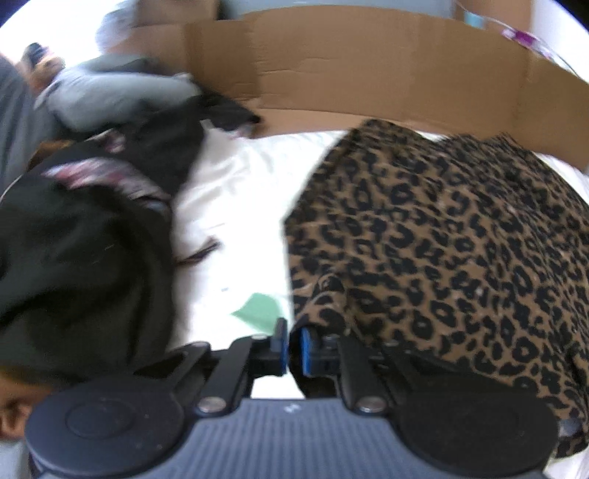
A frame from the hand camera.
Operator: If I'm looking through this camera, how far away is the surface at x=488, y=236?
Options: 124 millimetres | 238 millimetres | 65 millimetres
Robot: 238 millimetres
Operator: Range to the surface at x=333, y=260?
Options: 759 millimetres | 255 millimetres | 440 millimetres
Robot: 255 millimetres
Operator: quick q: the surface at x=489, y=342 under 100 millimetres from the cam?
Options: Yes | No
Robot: No
